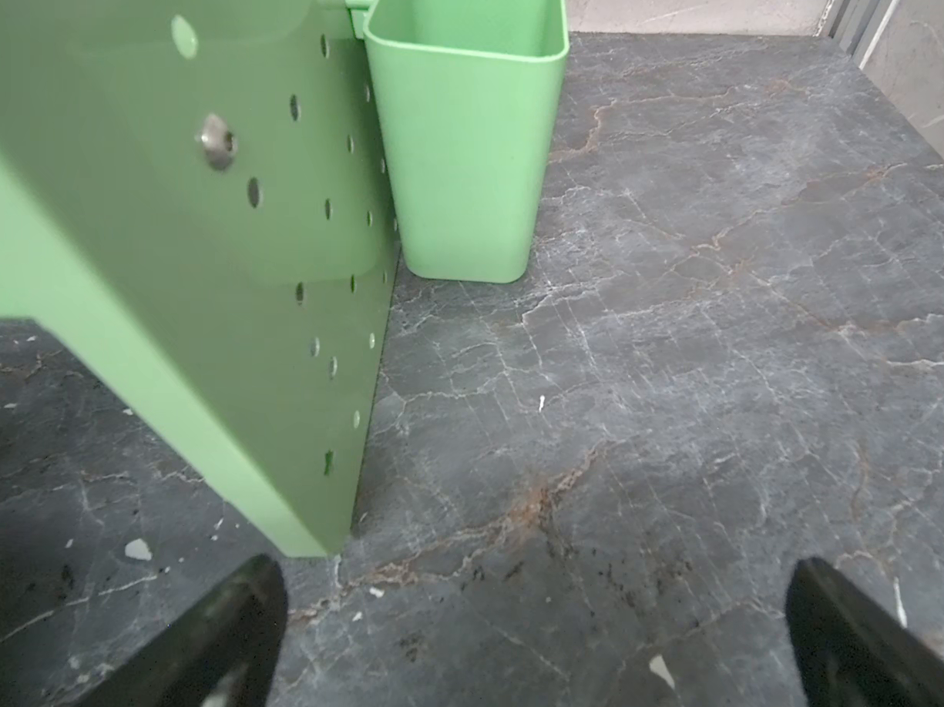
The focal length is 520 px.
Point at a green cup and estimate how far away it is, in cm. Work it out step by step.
Position in the image: (472, 142)
Endpoints: (379, 117), (559, 96)
Size in pixels = √((559 − 379)² + (117 − 96)²) = 181 px
Actual size ≈ 6.2 cm
Depth = focal length × actual size ÷ size in pixels = 520 × 6.2 ÷ 181 = 17.8 cm
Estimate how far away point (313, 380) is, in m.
0.140
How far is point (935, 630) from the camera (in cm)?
15.9
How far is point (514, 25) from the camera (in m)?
0.224
